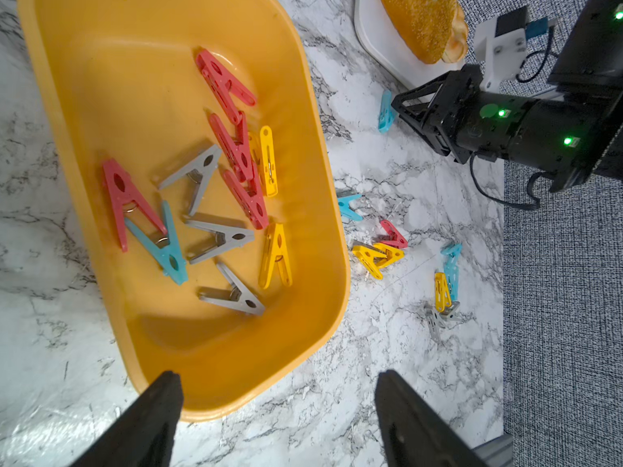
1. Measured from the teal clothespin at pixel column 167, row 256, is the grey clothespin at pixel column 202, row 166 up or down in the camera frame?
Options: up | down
up
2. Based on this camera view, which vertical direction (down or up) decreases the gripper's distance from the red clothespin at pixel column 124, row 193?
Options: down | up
up
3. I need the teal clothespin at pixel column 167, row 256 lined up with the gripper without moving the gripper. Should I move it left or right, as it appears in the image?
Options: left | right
right
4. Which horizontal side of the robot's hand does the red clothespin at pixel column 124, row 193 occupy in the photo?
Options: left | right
left
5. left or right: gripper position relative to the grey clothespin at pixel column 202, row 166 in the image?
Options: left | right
right
